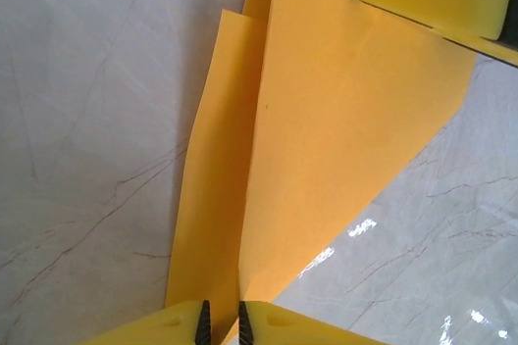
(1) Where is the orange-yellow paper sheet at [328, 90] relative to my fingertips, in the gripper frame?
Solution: 2.8cm to the right, 4.7cm up, 3.5cm forward
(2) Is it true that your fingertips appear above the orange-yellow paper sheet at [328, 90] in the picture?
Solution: no
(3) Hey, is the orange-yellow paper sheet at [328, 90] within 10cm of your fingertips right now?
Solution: yes
